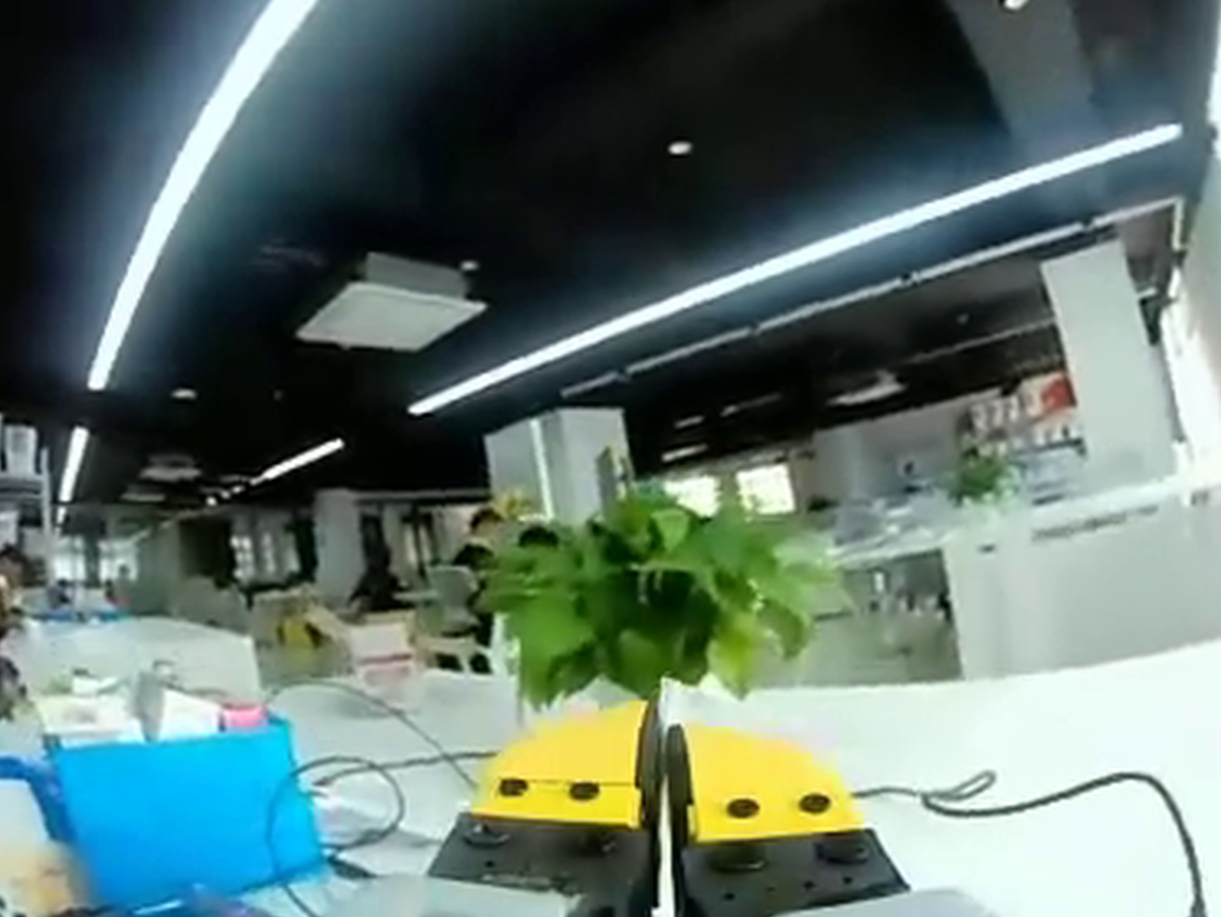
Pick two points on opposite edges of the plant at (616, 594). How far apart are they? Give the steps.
Physical size ≈ 32.9 cm
Endpoints: (482, 599), (813, 588)
Apparent size = √((813 − 482)² + (599 − 588)²) = 331 px
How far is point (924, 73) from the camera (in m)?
2.719
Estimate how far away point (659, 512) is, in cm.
66.4
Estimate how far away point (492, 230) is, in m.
3.521
